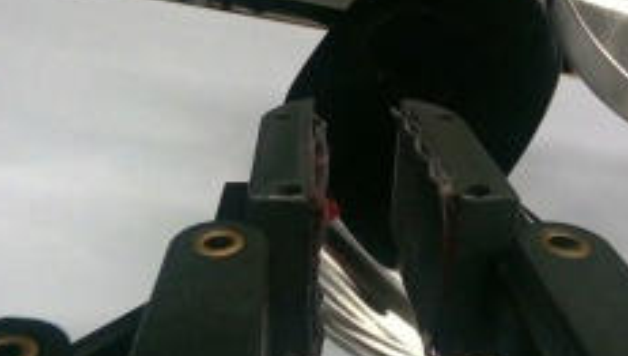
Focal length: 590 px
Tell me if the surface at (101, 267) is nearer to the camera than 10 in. Yes
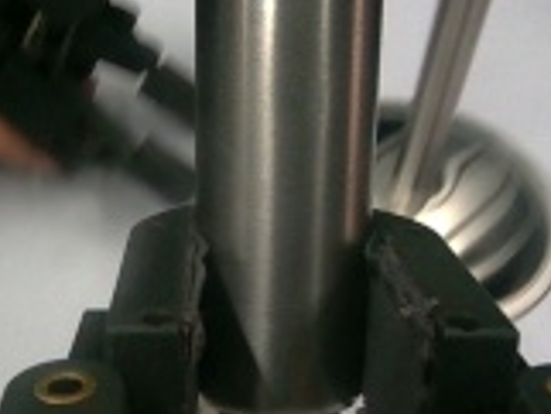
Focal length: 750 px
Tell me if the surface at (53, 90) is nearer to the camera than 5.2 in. No
